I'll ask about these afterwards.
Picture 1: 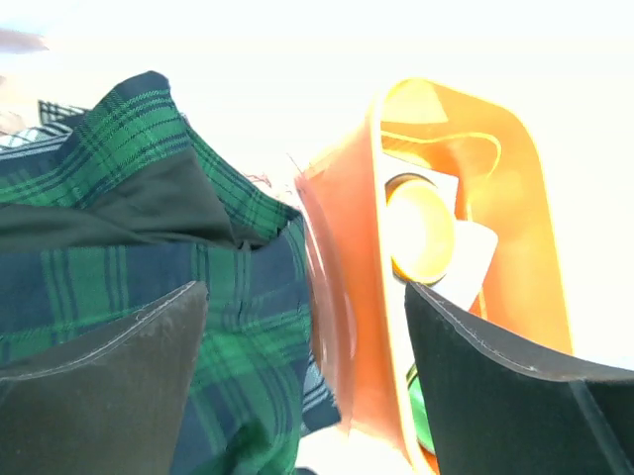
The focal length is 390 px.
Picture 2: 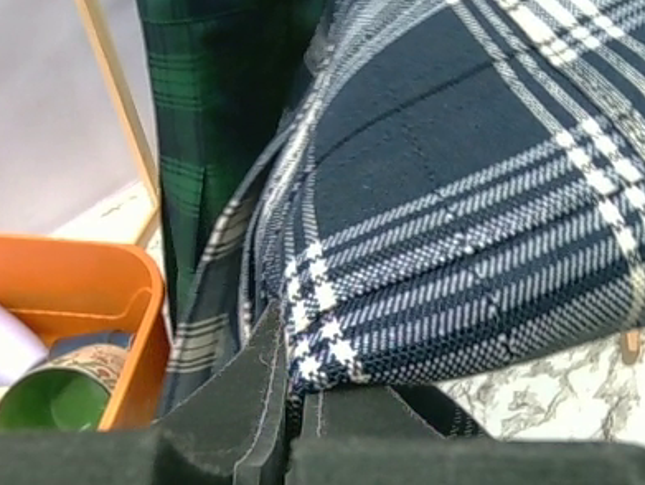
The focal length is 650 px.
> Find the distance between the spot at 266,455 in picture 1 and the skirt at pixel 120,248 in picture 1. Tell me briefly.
Approximately 14.6 centimetres.
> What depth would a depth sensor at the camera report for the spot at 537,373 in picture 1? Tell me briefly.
Approximately 6.2 centimetres.
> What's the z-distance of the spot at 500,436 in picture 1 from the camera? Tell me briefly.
The camera is 7.2 centimetres from the spot at 500,436 in picture 1.
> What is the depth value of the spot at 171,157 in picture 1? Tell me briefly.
About 22.1 centimetres from the camera.
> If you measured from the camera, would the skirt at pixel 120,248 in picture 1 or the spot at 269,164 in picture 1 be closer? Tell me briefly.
The skirt at pixel 120,248 in picture 1 is nearer the lens.
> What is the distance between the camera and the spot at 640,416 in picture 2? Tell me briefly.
63.5 centimetres from the camera.
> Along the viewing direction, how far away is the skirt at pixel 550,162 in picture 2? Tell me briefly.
Estimated at 10.6 centimetres.
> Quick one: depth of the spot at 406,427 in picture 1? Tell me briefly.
About 28.6 centimetres.
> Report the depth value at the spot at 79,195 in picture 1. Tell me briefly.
It's about 21.1 centimetres away.
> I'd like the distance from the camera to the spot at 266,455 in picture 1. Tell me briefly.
22.9 centimetres, roughly.
